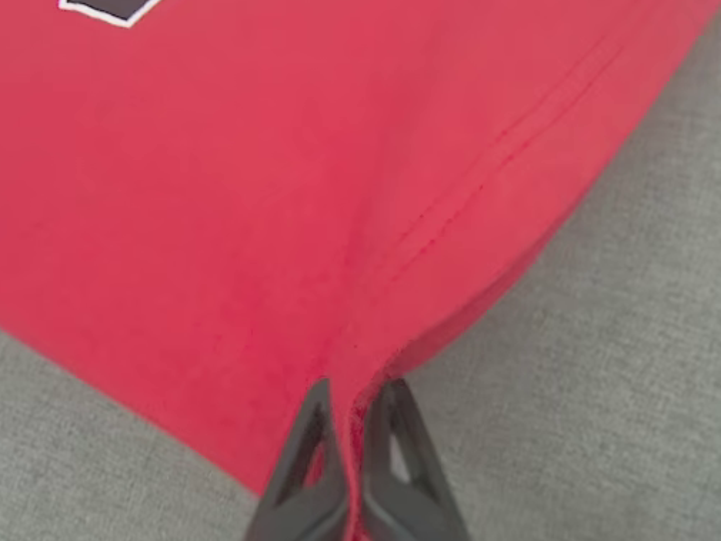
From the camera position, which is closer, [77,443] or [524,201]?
[524,201]

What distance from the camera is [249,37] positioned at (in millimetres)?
208

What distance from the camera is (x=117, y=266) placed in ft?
0.605

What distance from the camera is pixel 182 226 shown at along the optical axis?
18.6 centimetres

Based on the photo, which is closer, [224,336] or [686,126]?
[224,336]

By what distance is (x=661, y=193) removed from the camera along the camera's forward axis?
18.8cm

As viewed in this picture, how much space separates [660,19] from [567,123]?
42 millimetres

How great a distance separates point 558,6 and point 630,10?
1.8cm

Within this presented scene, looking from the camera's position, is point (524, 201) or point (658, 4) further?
point (658, 4)

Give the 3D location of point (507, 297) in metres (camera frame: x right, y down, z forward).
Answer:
(0.038, 0.007, 0.186)

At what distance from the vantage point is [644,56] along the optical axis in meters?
0.186

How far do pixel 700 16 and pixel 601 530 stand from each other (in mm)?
136

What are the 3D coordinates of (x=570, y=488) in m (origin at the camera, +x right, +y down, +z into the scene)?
(0.051, 0.053, 0.169)

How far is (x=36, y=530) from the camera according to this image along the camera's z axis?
0.647ft

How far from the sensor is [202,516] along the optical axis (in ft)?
0.610

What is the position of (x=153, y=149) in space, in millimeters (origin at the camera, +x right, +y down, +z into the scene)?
(-57, -33, 196)

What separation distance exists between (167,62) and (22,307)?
8.0 centimetres

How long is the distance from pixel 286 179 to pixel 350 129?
0.072ft

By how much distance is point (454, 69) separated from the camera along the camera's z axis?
0.189m

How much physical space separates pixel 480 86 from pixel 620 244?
5.4 centimetres

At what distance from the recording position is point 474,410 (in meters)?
0.179
